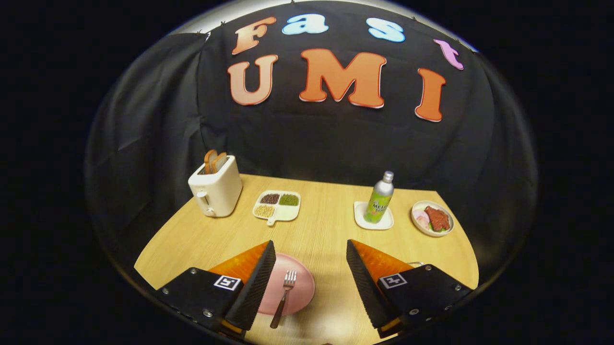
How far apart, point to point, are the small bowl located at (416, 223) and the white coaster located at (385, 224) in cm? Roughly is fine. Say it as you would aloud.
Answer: Twelve centimetres
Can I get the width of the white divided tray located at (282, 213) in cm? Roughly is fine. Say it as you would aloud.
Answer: Sixteen centimetres
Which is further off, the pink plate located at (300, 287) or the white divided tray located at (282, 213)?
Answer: The white divided tray
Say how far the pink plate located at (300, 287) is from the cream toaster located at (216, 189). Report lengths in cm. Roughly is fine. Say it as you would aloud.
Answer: Thirty-eight centimetres
